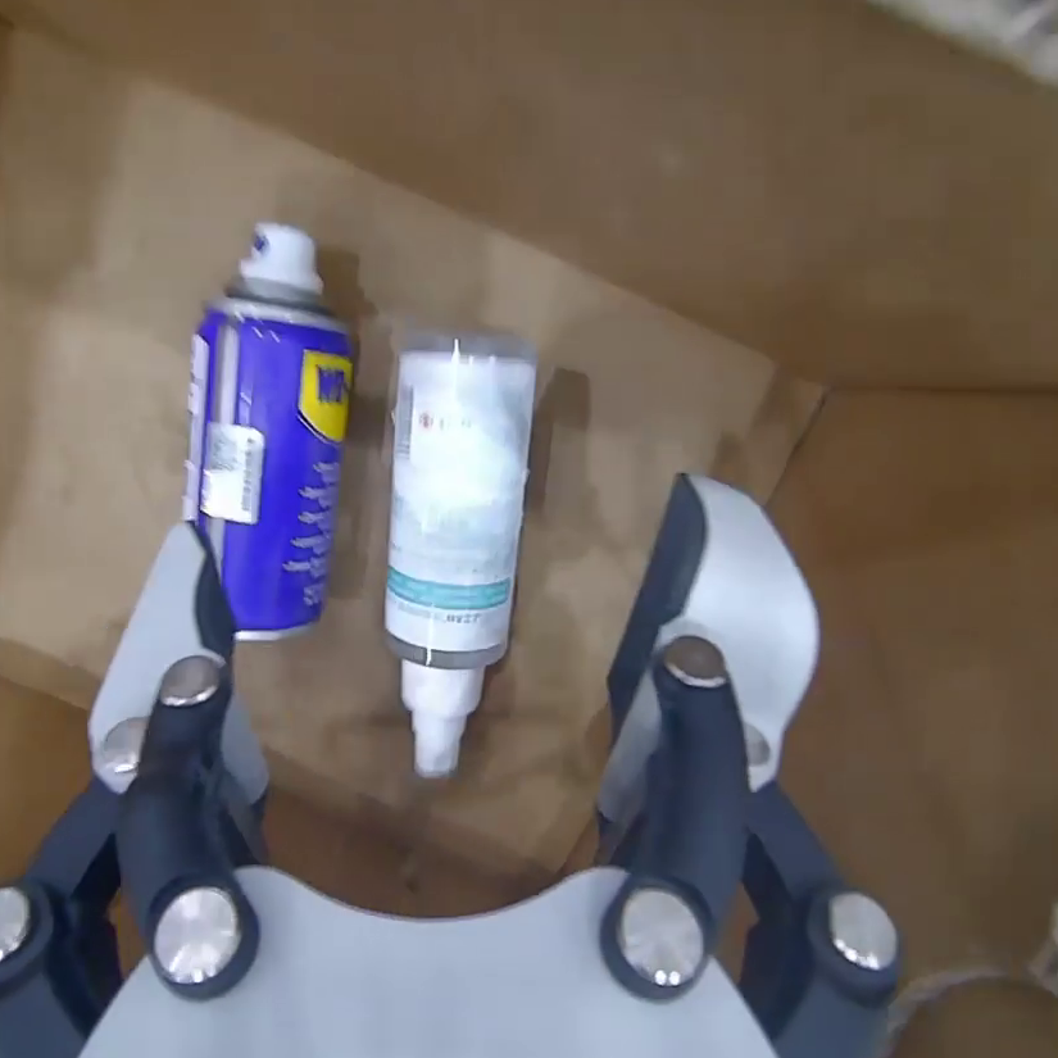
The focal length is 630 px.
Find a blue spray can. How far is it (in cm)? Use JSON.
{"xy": [271, 473], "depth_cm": 17.5}
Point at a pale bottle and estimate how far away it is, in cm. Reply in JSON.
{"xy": [459, 502], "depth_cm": 16.9}
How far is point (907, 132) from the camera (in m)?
0.07
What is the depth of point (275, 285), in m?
0.17
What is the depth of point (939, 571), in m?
0.14
